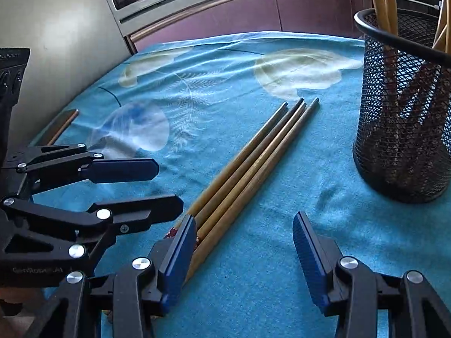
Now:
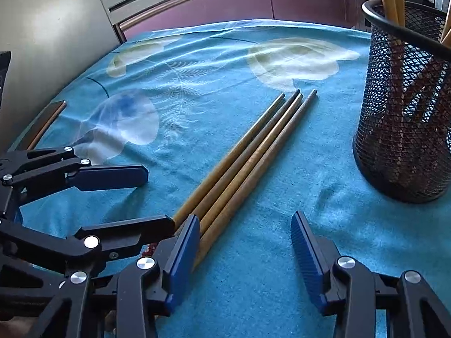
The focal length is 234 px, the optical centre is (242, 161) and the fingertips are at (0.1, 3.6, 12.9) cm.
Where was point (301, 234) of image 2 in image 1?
[302, 233]
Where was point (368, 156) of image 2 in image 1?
[366, 159]
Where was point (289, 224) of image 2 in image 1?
[290, 223]
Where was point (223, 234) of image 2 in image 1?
[226, 233]
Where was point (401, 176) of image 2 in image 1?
[399, 176]
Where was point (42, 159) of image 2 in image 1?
[55, 152]
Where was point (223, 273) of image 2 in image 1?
[226, 269]
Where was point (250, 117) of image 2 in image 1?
[256, 125]
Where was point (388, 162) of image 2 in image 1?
[385, 164]
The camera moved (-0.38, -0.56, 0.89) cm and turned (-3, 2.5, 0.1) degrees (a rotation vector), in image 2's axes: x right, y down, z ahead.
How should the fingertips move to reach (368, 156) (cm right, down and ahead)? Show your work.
In image 1: (366, 159)
Lens distortion: large, but it mostly cancels out here
With the camera's turn undone = (366, 159) rotated by (3, -2.5, -0.1) degrees = (353, 147)
Shift in x = 353 - 368 = -15 px
Pixels from centre = 353 - 242 = 111 px
Depth = (focal length * move right - pixels from centre * move ahead) / shift = (234 * (-0.38) - 111 * 0.89) / (-15) = (-88.92 - 98.79) / (-15) = -187.71 / (-15) = 12.5 cm
Right of the camera ≈ 7.5 cm
Down from the camera ≈ -0.3 cm
From the fingertips = (right, down, depth) - fingertips = (7.5, -0.3, 12.5) - (0.1, 3.6, 12.9) = (7.4, -3.9, -0.4) cm
Between the fingers? no
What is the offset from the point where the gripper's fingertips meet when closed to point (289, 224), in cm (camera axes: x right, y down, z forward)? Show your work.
In image 1: (290, 223)
Lens distortion: small
With the camera's turn undone = (290, 223) rotated by (3, -2.5, -0.1) degrees = (279, 210)
Shift in y = 210 - 224 = -14 px
Pixels from centre = 210 - 161 = 49 px
Depth = (focal length * move down - pixels from centre * move ahead) / shift = (234 * (-0.56) - 49 * 0.89) / (-14) = (-131.04 - 43.61) / (-14) = -174.65 / (-14) = 12.5 cm
Right of the camera ≈ 2.6 cm
Down from the camera ≈ 3.5 cm
From the fingertips = (right, down, depth) - fingertips = (2.6, 3.5, 12.5) - (0.1, 3.6, 12.9) = (2.5, -0.1, -0.4) cm
Between the fingers? maybe
